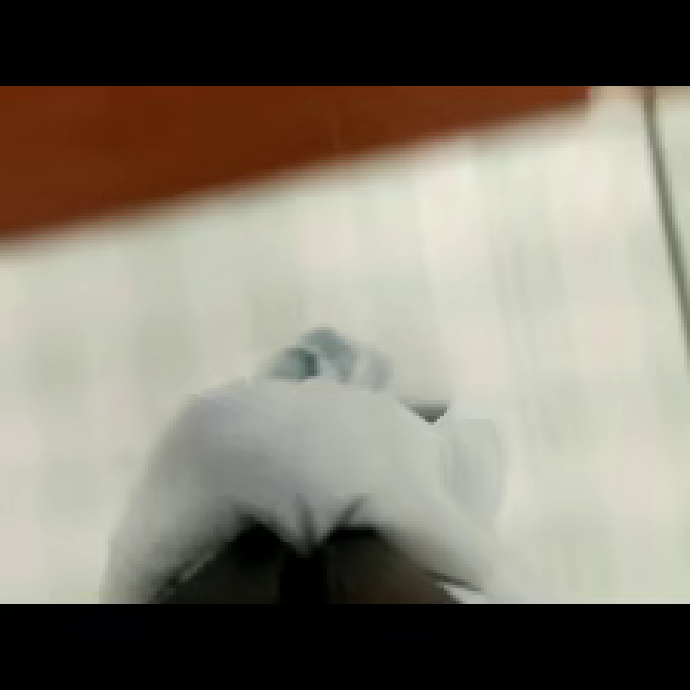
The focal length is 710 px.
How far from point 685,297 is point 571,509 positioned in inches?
6.09

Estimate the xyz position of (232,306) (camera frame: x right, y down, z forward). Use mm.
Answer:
(-47, -54, 500)

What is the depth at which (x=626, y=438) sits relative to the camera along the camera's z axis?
442 mm

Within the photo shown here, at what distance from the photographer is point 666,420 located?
17.34 inches

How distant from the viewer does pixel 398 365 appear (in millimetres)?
474

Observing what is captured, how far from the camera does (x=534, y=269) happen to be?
470 millimetres

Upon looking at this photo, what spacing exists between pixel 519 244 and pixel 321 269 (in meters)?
0.13

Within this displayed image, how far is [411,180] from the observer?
49.7cm

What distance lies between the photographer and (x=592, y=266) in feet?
1.52

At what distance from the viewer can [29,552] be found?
48.2 cm

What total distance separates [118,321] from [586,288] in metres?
0.32

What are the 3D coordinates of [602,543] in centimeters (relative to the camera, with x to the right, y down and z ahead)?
(18.3, 9.7, 42.9)

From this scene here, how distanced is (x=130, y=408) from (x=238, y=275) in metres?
0.12

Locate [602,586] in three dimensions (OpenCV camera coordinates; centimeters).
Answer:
(18.0, 12.1, 42.2)

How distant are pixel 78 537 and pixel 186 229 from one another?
0.757ft

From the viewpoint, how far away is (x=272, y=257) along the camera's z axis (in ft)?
1.65

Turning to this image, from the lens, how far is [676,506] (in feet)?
1.41

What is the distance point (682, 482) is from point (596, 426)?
58 mm
